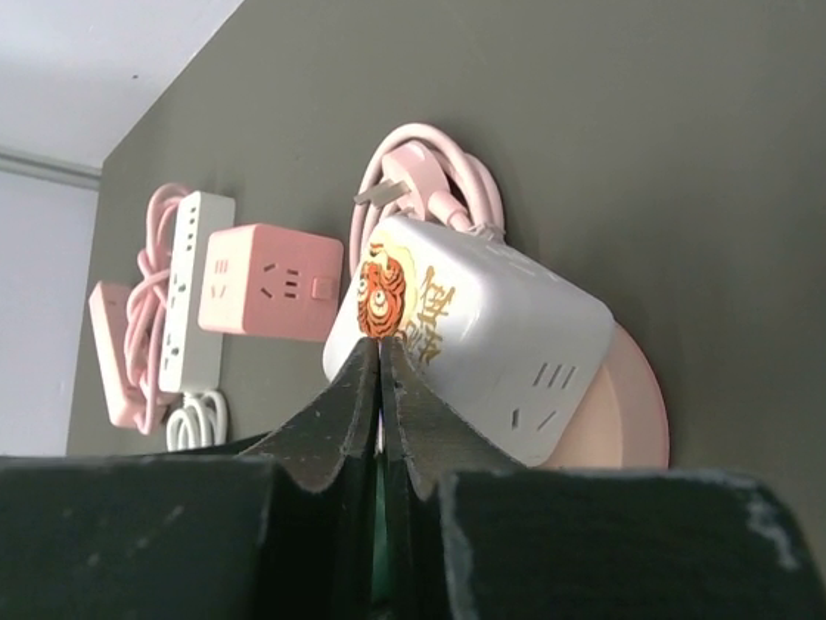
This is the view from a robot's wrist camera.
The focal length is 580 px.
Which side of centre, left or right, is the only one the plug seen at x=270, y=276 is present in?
left
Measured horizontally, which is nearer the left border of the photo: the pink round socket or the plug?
the plug
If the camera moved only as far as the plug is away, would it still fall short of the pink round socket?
no
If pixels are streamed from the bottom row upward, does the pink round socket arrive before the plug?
yes
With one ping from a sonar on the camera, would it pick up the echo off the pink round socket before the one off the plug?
yes
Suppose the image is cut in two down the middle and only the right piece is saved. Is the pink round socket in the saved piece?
yes
